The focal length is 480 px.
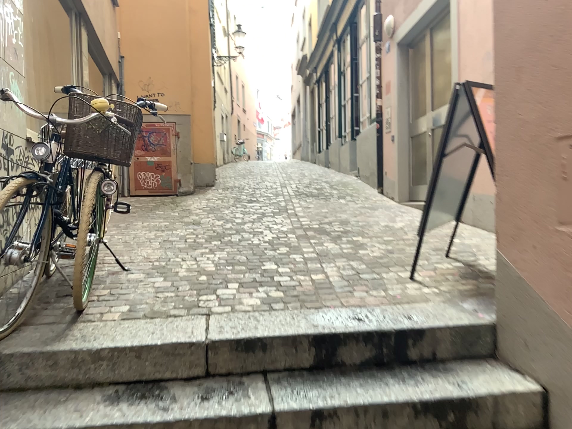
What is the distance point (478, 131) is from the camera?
263cm

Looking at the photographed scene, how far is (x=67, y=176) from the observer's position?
2605 mm

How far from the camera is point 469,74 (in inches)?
174

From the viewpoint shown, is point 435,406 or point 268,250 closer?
point 435,406

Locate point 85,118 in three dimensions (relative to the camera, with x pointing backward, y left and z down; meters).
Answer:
(-2.28, 0.94, -0.46)

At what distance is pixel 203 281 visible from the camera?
285 centimetres

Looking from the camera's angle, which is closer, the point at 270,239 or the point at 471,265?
the point at 471,265

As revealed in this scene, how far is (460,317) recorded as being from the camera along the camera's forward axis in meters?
2.20

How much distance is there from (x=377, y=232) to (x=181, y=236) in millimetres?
1763

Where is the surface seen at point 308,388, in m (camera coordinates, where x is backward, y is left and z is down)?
(-1.80, -0.10, 0.66)

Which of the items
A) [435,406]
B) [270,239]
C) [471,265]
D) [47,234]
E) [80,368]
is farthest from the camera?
[270,239]

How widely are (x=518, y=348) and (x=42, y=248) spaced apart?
2.11 m

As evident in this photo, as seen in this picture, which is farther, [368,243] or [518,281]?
[368,243]

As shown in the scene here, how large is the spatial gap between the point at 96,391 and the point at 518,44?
2.11m

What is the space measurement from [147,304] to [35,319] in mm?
509

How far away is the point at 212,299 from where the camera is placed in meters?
2.50

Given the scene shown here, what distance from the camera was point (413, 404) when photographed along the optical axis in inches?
67.8

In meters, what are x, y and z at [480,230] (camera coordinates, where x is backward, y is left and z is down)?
(-4.09, -1.70, 0.13)

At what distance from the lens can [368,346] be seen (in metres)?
2.01

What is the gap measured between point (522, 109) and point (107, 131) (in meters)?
1.84

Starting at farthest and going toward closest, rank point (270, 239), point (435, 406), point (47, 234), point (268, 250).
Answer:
point (270, 239), point (268, 250), point (47, 234), point (435, 406)

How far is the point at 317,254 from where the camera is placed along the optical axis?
3.56 metres

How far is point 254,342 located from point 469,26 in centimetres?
385
